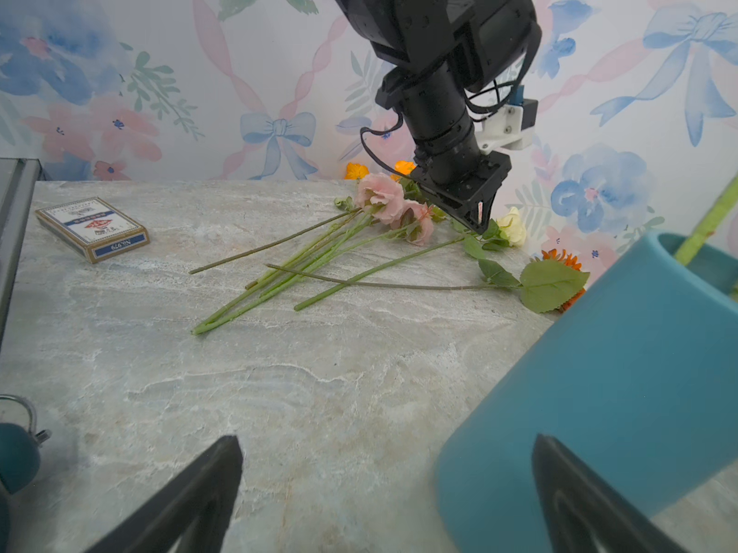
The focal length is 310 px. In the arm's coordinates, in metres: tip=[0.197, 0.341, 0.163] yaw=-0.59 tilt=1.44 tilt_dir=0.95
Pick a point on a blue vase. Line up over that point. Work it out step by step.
Blue vase: pixel (639, 407)
Going straight down, the gripper lands: below the image
Offset right in the image ~ 0.099 m
Offset up in the image ~ 0.022 m
Image right, in the arm's axes = (cos(yaw), sin(yaw)) = (cos(-0.59), sin(-0.59)) = (0.831, -0.556)
Image up, in the arm's axes = (-sin(yaw), cos(yaw)) = (0.556, 0.831)
Move = offset right * image right + offset up * image up = 0.099 * (0.831, -0.556) + 0.022 * (0.556, 0.831) = (0.095, -0.037) m
Goal = tip + move = (0.197, 0.341) + (0.095, -0.037) = (0.292, 0.304) m
Distance to move = sqrt(0.095**2 + (-0.037)**2) = 0.102 m
Lined up already (within 0.02 m)? 0.102 >= 0.02, so no
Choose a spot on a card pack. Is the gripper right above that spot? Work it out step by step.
Card pack: pixel (92, 228)
Going straight down, the gripper lands: below the image
Offset right in the image ~ -0.291 m
Offset up in the image ~ 0.258 m
Image right, in the arm's axes = (cos(yaw), sin(yaw)) = (cos(-0.59), sin(-0.59)) = (0.831, -0.556)
Image up, in the arm's axes = (-sin(yaw), cos(yaw)) = (0.556, 0.831)
Move = offset right * image right + offset up * image up = -0.291 * (0.831, -0.556) + 0.258 * (0.556, 0.831) = (-0.098, 0.376) m
Goal = tip + move = (0.197, 0.341) + (-0.098, 0.376) = (0.099, 0.717) m
Distance to move = sqrt((-0.098)**2 + 0.376**2) = 0.389 m
Lined up (within 0.02 m)? 0.389 >= 0.02, so no
